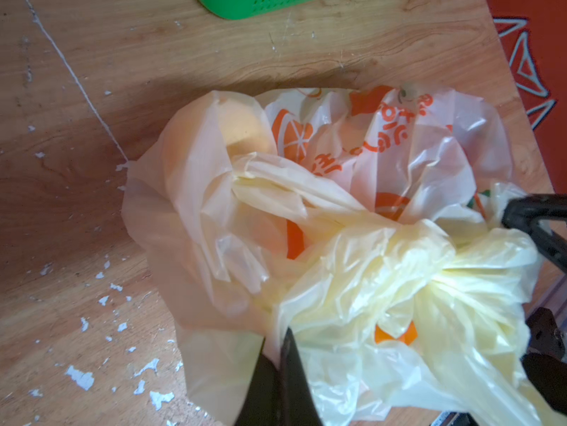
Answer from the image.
camera range to the point at (304, 403) (cm):
6.2
closest to lens, the point at (264, 353) or the point at (132, 324):
point at (264, 353)
distance camera to the point at (62, 378) (cm):
16.3
camera depth of the point at (263, 322) (cm):
8.7
the point at (120, 288) z distance from camera (cm):
17.7
the point at (298, 99) observed depth (cm):
16.9
